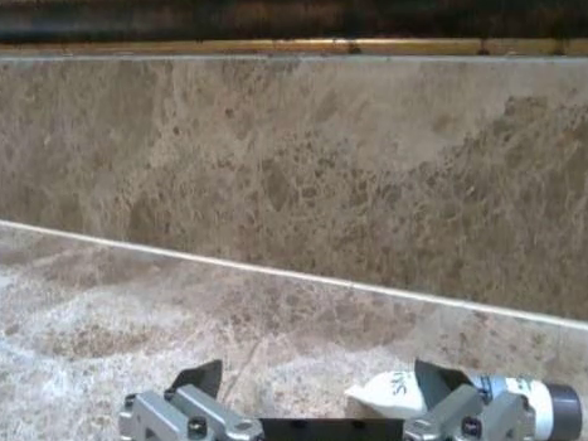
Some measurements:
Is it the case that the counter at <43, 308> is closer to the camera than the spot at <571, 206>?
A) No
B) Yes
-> A
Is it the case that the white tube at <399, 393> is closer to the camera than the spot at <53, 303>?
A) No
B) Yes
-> B
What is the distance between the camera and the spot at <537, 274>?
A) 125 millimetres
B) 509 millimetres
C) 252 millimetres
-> C
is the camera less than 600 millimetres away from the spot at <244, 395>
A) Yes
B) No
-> A
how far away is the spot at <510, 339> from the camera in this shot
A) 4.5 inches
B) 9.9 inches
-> B
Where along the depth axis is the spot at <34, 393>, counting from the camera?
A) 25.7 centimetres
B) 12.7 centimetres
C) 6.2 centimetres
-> A
